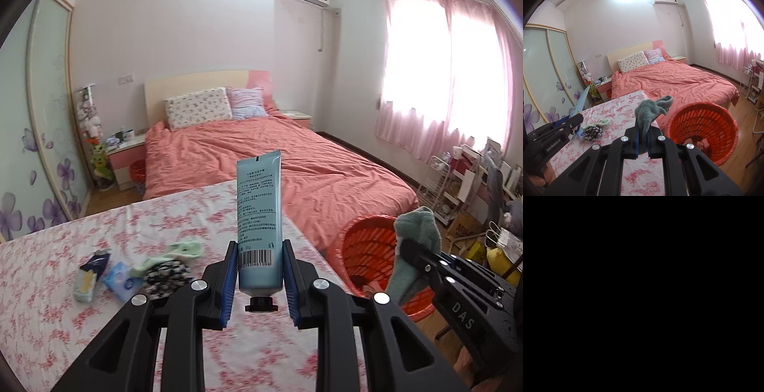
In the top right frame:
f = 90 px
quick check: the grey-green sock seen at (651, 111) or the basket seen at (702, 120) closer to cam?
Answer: grey-green sock
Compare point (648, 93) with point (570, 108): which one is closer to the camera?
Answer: point (648, 93)
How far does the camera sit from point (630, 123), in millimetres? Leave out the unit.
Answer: 353
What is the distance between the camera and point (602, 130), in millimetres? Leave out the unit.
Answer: 344
